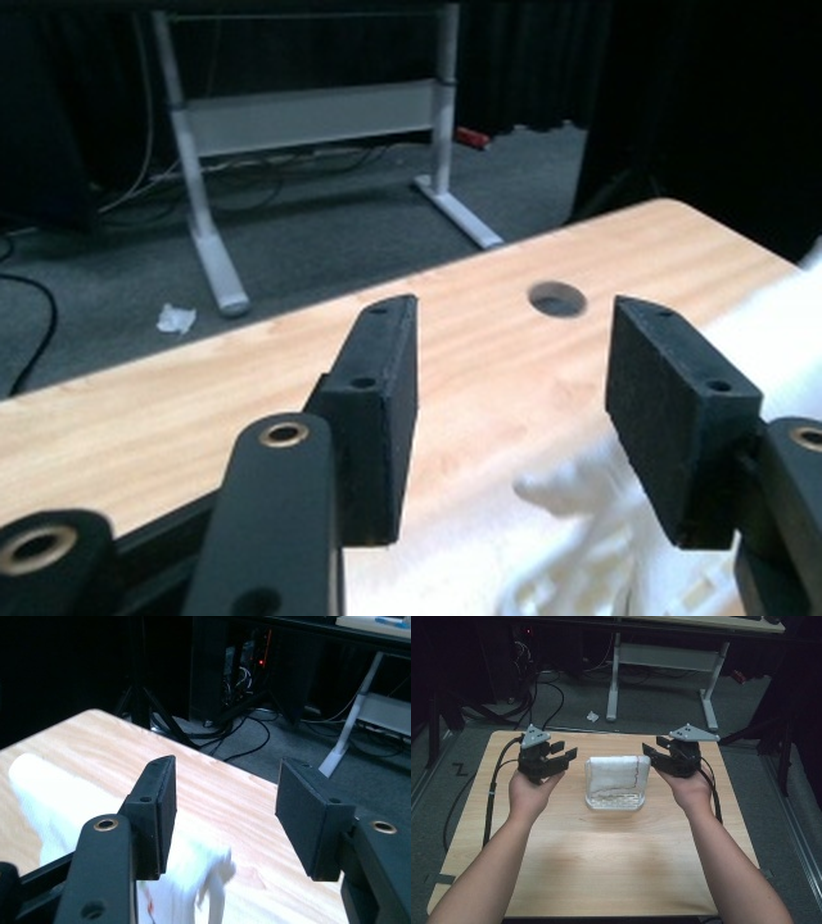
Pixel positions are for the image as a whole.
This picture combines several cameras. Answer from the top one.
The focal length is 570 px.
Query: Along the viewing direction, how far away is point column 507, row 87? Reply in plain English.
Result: Seen from the camera, point column 507, row 87 lies at a depth of 2.322 meters.
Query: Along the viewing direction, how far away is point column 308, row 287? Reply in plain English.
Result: Seen from the camera, point column 308, row 287 lies at a depth of 1.511 meters.
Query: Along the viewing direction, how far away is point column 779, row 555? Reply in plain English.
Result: Seen from the camera, point column 779, row 555 lies at a depth of 0.060 meters.
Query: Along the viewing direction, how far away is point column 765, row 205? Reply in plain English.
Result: Seen from the camera, point column 765, row 205 lies at a depth of 1.130 meters.
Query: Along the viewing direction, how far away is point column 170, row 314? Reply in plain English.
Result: Seen from the camera, point column 170, row 314 lies at a depth of 1.392 meters.
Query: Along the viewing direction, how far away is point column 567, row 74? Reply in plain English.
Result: Seen from the camera, point column 567, row 74 lies at a depth of 2.419 meters.
